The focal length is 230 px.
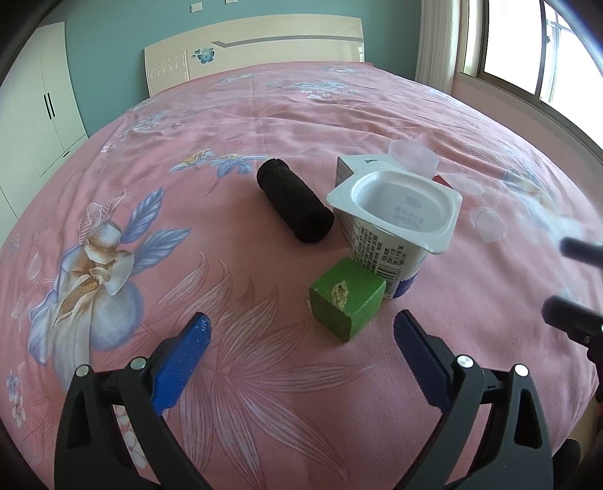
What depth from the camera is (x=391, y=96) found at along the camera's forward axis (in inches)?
20.84

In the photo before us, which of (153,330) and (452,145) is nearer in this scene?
(153,330)

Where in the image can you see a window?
[527, 49]

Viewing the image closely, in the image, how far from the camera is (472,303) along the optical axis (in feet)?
0.416

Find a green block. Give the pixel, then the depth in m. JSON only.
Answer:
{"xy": [346, 302], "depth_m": 0.108}

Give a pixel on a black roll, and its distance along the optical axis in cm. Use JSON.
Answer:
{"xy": [294, 205], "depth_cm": 17.0}

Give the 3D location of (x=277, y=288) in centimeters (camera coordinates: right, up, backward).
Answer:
(-1.7, -2.5, -14.7)

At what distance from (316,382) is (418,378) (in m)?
0.052

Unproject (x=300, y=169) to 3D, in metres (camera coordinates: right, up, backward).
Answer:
(-0.004, 0.087, -0.237)

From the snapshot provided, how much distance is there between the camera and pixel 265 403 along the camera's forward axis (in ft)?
0.317

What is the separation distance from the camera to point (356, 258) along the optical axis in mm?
132

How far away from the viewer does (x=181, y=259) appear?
0.525 ft

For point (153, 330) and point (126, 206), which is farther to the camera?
point (126, 206)

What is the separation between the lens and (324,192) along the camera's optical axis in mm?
212

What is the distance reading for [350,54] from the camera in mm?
1363

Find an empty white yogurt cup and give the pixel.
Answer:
(395, 222)

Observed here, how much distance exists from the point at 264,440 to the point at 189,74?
6.812 ft

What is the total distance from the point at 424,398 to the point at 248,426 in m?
0.092

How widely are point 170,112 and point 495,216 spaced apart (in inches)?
35.27

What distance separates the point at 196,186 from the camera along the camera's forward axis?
0.725ft

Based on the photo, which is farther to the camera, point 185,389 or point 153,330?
point 153,330

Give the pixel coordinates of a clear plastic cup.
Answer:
(412,156)
